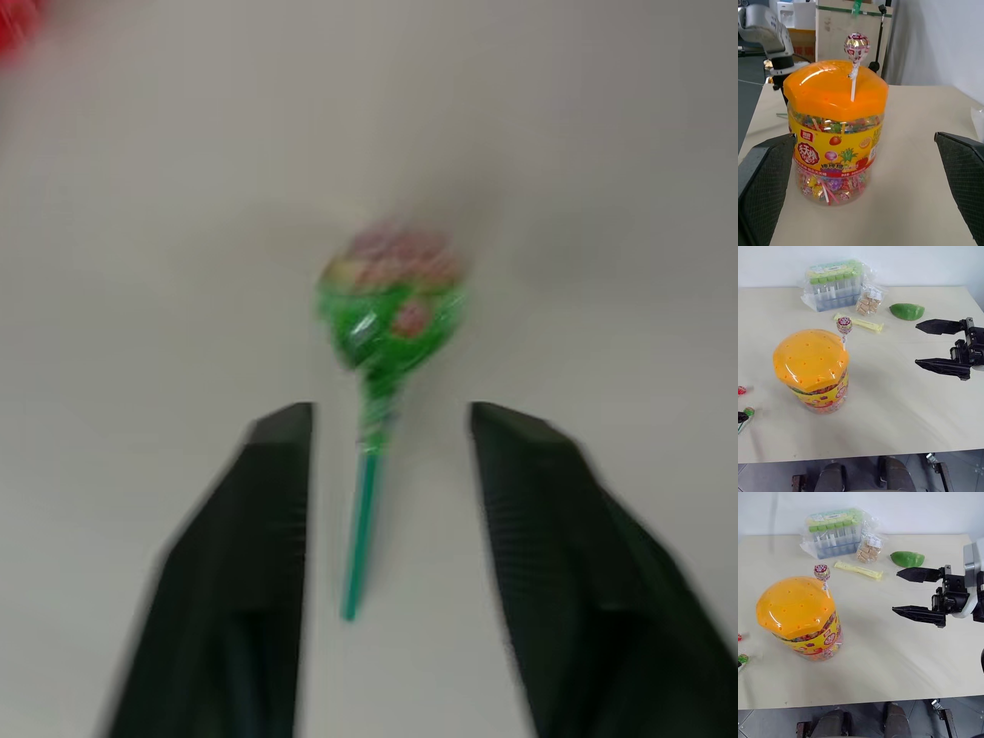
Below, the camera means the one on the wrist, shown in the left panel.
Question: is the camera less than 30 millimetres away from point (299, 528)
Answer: No.

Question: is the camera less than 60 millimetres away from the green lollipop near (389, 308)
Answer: No.

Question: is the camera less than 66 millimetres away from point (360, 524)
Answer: No.

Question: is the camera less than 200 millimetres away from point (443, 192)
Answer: Yes.

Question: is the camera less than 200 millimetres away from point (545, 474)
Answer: Yes.

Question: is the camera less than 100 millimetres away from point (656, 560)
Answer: Yes.

